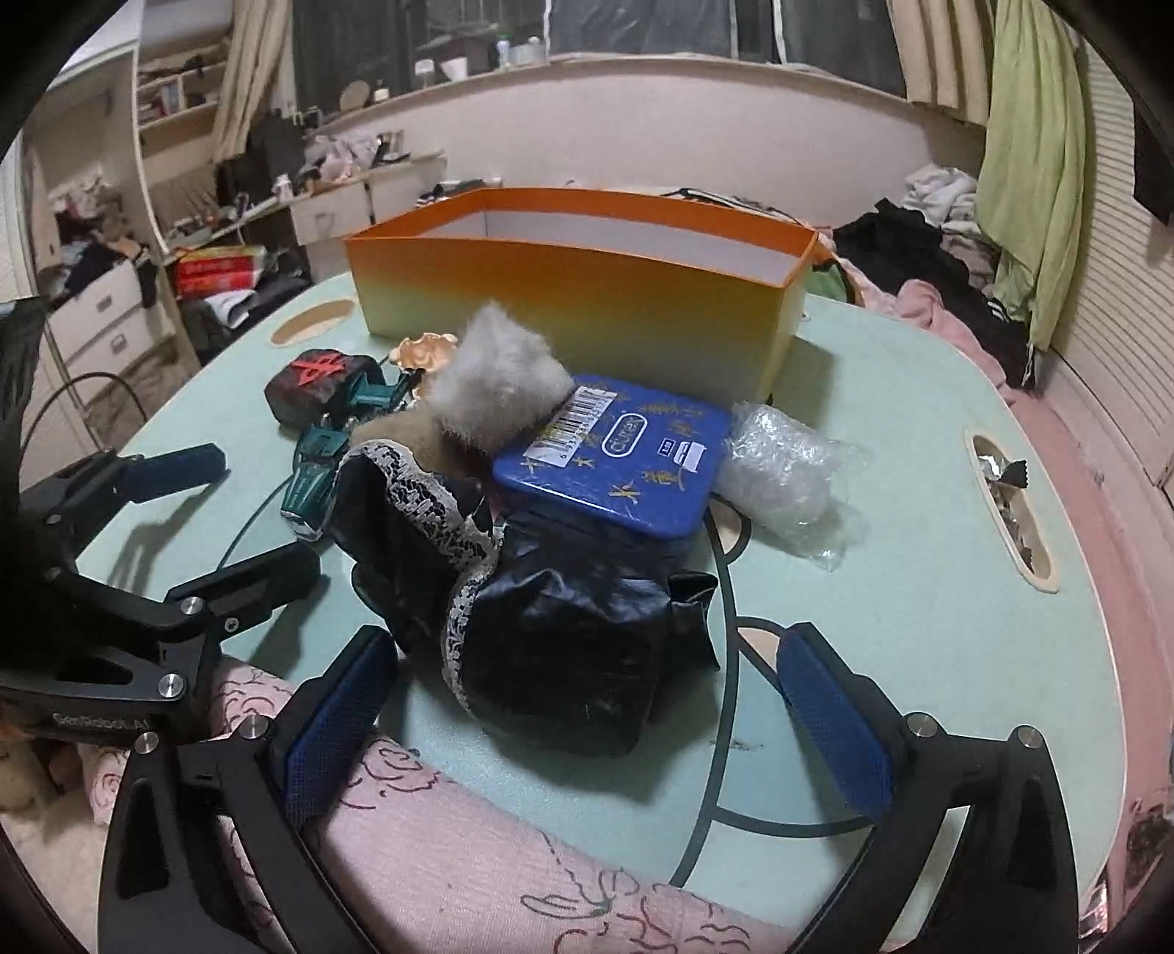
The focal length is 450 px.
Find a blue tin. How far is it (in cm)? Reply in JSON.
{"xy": [624, 463], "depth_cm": 13.3}
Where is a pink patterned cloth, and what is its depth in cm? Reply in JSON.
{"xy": [454, 845], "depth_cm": 6.1}
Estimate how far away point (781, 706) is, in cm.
10.1
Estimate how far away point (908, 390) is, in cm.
20.4
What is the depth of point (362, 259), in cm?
20.4
